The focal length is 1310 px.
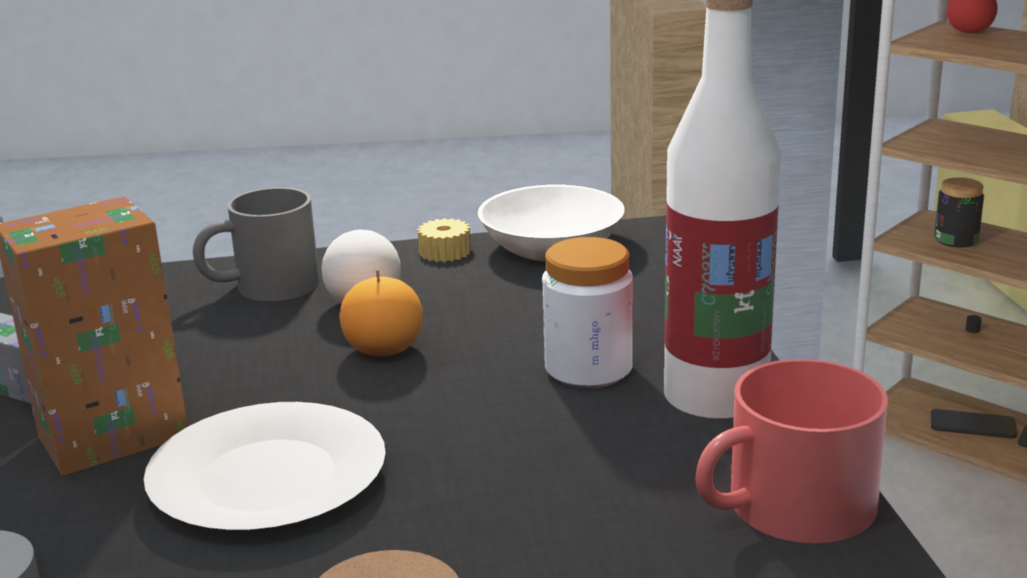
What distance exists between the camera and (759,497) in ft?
2.603

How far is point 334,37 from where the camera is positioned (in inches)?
163.23

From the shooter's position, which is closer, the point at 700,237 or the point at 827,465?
the point at 827,465

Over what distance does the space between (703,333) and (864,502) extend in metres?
0.171

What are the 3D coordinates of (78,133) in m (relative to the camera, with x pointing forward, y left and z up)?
(4.234, 1.407, 0.501)

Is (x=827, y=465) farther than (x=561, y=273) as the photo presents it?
No

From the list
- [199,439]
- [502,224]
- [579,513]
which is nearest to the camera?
[579,513]

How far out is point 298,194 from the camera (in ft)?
3.805

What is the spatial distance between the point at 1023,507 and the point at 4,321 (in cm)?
183.8

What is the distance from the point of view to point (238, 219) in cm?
111.4

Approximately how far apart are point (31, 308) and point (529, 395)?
352 mm

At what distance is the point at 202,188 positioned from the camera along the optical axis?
154.86 inches

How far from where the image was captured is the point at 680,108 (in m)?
3.157

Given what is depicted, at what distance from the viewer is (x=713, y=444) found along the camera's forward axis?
774 millimetres

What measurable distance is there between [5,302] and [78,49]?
320.1 cm

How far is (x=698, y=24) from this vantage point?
308.0cm

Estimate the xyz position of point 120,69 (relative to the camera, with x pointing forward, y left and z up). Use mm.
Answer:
(4155, 1246, 697)
